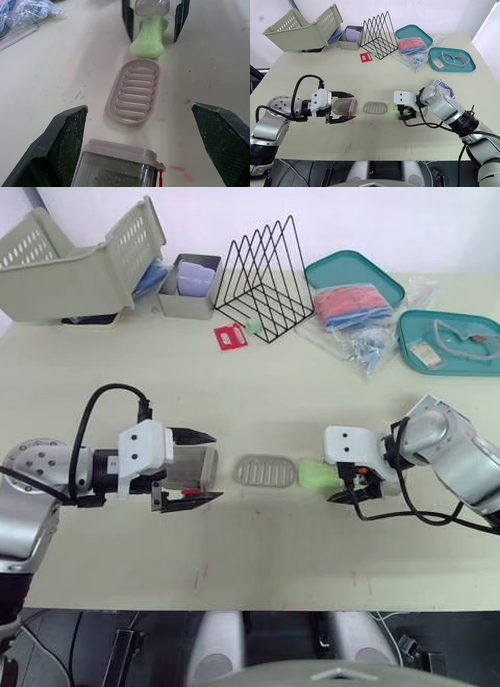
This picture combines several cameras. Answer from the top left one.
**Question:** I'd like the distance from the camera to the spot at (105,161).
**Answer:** 4.7 in

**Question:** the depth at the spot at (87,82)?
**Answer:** 9.1 in

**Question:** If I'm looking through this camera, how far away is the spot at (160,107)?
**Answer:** 7.2 in

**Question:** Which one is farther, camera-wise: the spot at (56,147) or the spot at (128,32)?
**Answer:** the spot at (128,32)

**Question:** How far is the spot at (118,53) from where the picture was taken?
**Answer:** 9.9 in

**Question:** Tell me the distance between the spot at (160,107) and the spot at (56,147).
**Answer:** 5.5 in

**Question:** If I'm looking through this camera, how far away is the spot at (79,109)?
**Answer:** 3.6 in

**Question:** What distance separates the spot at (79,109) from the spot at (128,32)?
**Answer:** 7.3 in

